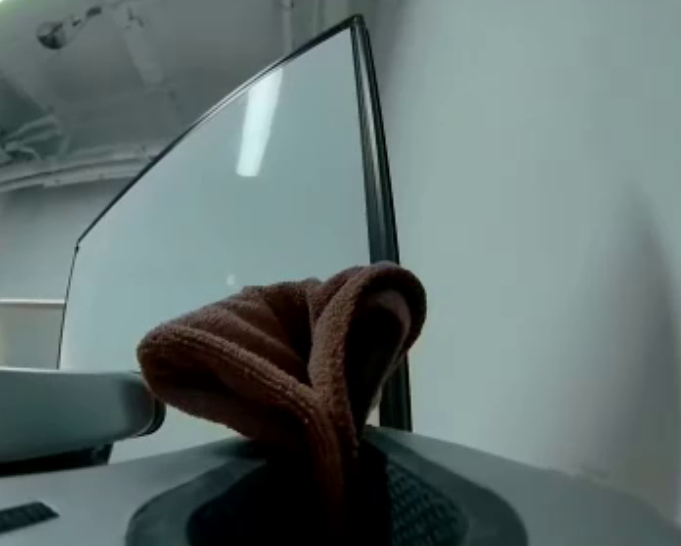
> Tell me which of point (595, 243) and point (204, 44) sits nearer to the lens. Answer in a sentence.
In this photo, of point (595, 243) and point (204, 44), the one closer to the camera is point (595, 243).
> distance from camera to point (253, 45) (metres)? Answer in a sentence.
Looking through the camera, point (253, 45) is about 1.934 m away.
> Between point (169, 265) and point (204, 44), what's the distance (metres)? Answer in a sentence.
The distance from point (169, 265) to point (204, 44) is 2.407 m.
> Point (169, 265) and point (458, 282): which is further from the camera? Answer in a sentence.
Of point (169, 265) and point (458, 282), the one sitting further away is point (458, 282).
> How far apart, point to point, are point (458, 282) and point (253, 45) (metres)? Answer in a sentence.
The straight-line distance between point (458, 282) and point (253, 45) is 2.350 m.
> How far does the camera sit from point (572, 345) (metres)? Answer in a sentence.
Looking through the camera, point (572, 345) is about 0.401 m away.
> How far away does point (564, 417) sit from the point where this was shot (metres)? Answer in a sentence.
Relative to the camera, point (564, 417) sits at a depth of 0.393 m.
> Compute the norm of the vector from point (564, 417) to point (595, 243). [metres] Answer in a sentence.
Measured in 3D, the distance from point (564, 417) to point (595, 243) is 0.283 m.
